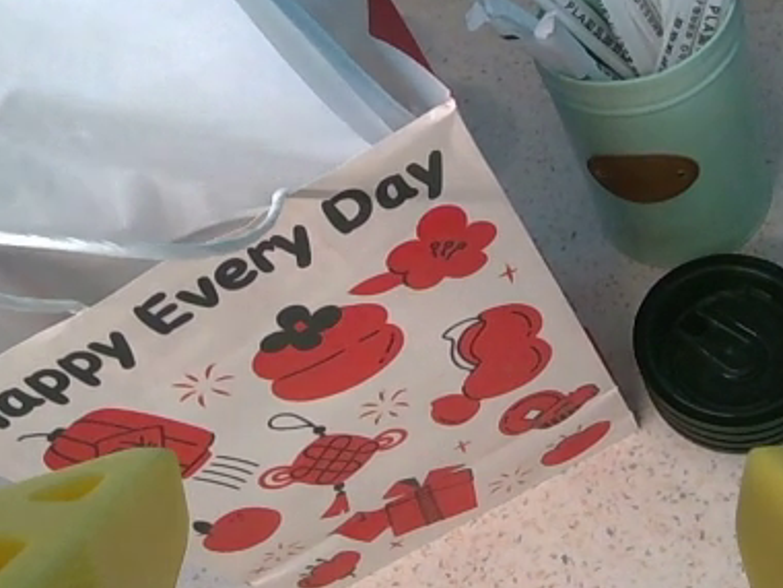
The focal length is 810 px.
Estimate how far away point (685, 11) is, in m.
0.399
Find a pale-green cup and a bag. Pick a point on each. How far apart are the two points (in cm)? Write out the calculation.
Pale-green cup: at (666, 143), depth ~ 40.1 cm
Bag: at (355, 380), depth ~ 32.0 cm
Gap in the image plane ~ 17.6 cm
Depth gap = 40.1 - 32.0 = 8.1 cm
Distance = sqrt(gap in the image plane**2 + depth gap**2) = sqrt(17.6**2 + 8.1**2) = 19.4 cm
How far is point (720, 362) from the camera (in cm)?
39.5
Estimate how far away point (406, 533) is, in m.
0.419
